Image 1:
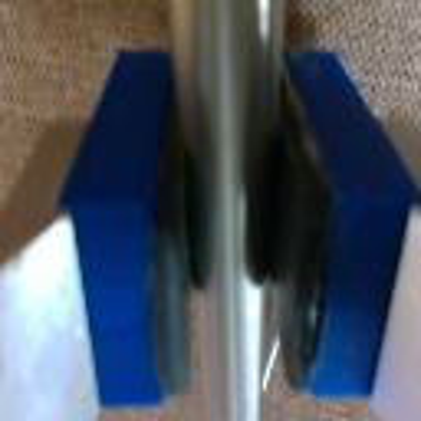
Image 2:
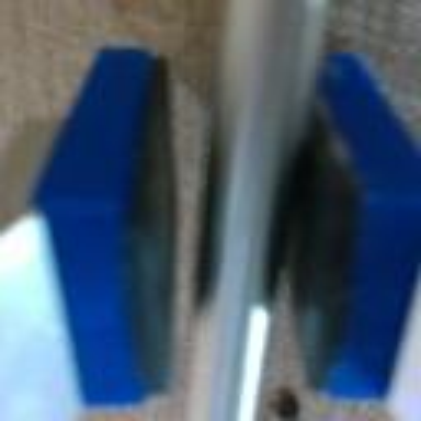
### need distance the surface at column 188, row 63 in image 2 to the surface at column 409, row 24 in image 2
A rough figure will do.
approx. 50 mm

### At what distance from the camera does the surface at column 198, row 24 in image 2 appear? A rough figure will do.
approx. 96 mm

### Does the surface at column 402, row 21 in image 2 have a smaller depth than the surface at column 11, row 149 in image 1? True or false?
true

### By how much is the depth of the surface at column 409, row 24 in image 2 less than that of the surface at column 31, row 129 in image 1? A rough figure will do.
26 mm

